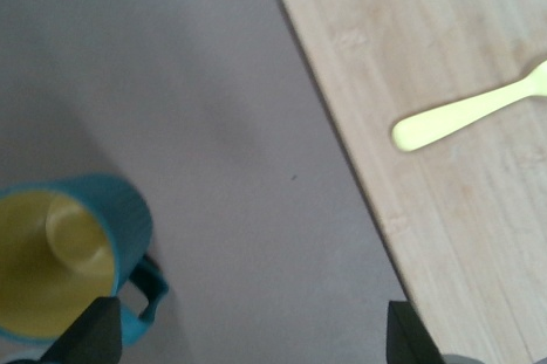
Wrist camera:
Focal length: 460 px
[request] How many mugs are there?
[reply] One
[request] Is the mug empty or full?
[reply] Empty
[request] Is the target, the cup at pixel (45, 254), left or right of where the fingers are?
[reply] Left
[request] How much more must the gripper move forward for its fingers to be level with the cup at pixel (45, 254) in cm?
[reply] 14.1 cm
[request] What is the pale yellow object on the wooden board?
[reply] A utensil, only its handle clearly visible
